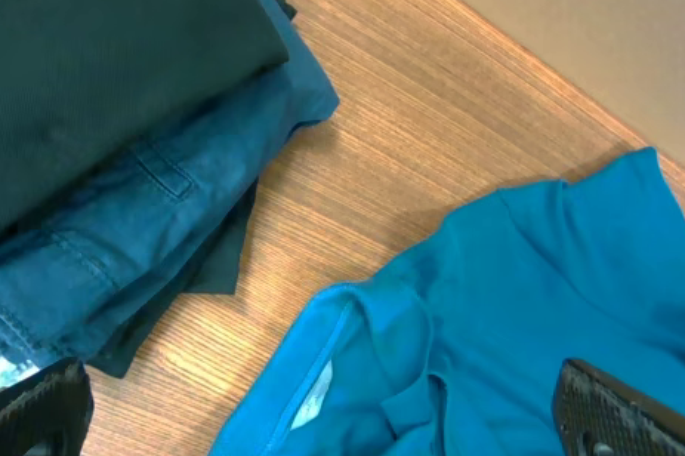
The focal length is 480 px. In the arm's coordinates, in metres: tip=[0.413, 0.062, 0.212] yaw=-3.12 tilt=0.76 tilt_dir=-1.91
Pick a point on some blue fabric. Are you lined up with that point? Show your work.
Blue fabric: pixel (54, 287)
Where the gripper would land if it went straight down: (208, 346)
Gap right in the picture ≈ -0.074 m
Gap up in the picture ≈ 0.026 m
Picture right, in the arm's axes = (cos(yaw), sin(yaw)) = (cos(-3.12), sin(-3.12)) = (-1.000, -0.022)
Picture up, in the arm's axes = (-sin(yaw), cos(yaw)) = (0.022, -1.000)
Move = gap right × picture right + gap up × picture up = -0.074 × (-1.000, -0.022) + 0.026 × (0.022, -1.000) = (0.075, -0.024) m
Goal = tip + move = (0.413, 0.062) + (0.075, -0.024) = (0.488, 0.038) m
Distance to move = √(0.075² + (-0.024)²) = 0.079 m
Lined up (within 0.02 m)? 0.079 ≥ 0.02, so no
